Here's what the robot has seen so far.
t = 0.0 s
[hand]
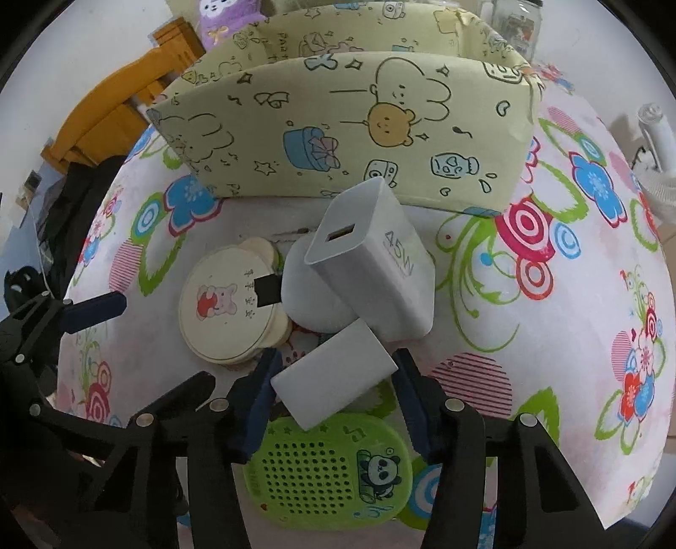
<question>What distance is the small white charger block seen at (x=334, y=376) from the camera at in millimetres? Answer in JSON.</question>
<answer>{"estimate_mm": 95}</answer>
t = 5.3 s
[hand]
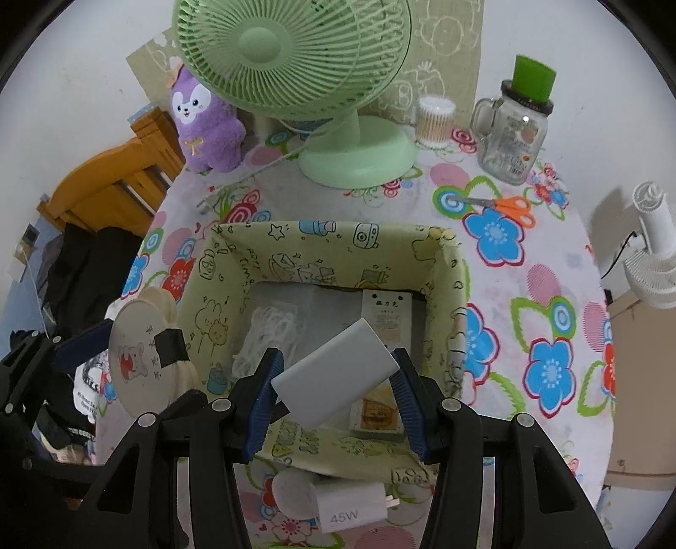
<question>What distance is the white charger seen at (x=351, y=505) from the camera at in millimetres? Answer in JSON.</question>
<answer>{"estimate_mm": 149}</answer>
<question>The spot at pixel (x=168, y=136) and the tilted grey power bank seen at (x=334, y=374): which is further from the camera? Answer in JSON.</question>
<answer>{"estimate": "spot at pixel (x=168, y=136)"}</answer>
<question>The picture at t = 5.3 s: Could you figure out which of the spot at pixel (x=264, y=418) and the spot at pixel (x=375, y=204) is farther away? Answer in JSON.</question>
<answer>{"estimate": "spot at pixel (x=375, y=204)"}</answer>
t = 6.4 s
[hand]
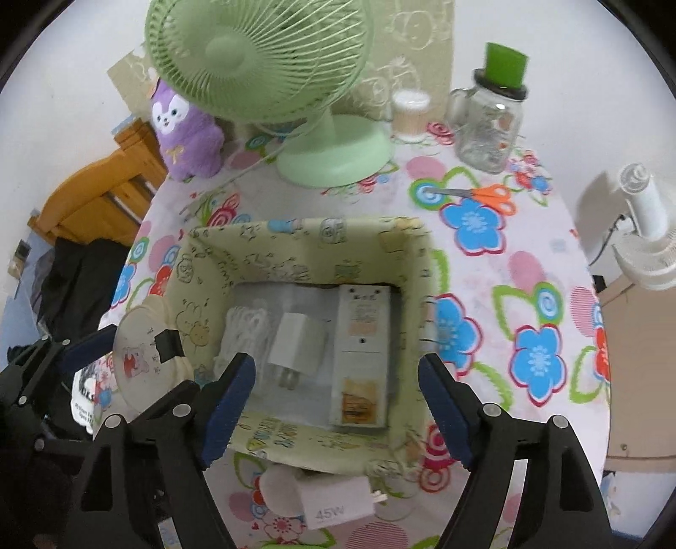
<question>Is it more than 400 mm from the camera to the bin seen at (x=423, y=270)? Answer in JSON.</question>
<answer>{"estimate": false}</answer>
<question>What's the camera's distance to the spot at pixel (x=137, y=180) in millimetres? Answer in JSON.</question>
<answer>{"estimate_mm": 466}</answer>
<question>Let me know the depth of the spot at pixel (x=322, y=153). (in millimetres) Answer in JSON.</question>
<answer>{"estimate_mm": 325}</answer>
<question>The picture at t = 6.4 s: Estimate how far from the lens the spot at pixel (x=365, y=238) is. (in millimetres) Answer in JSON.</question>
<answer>{"estimate_mm": 177}</answer>
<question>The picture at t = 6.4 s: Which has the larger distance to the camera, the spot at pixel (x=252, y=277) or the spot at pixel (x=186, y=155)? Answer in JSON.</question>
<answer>{"estimate": "spot at pixel (x=186, y=155)"}</answer>
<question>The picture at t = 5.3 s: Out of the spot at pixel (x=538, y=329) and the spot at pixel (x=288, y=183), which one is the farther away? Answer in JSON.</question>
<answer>{"estimate": "spot at pixel (x=288, y=183)"}</answer>
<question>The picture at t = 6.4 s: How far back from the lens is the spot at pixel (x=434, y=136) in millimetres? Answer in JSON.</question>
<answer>{"estimate_mm": 345}</answer>
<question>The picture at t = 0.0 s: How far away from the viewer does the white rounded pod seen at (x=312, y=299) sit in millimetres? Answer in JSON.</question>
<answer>{"estimate_mm": 125}</answer>
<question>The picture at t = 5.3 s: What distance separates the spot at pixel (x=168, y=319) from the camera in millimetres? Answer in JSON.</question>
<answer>{"estimate_mm": 114}</answer>
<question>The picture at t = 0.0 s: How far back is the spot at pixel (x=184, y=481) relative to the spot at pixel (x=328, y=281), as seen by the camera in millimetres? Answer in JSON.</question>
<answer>{"estimate_mm": 30}</answer>
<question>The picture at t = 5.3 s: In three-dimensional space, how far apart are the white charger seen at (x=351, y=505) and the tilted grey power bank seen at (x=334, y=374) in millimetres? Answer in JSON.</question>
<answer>{"estimate_mm": 145}</answer>
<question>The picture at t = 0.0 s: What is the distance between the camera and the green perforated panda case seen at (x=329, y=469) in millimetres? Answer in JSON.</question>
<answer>{"estimate_mm": 109}</answer>
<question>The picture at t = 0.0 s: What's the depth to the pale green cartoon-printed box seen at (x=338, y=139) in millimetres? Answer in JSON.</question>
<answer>{"estimate_mm": 105}</answer>
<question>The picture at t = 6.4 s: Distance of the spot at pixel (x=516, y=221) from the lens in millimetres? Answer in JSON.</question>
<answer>{"estimate_mm": 262}</answer>
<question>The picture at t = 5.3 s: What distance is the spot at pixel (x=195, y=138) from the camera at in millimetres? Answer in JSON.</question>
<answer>{"estimate_mm": 321}</answer>
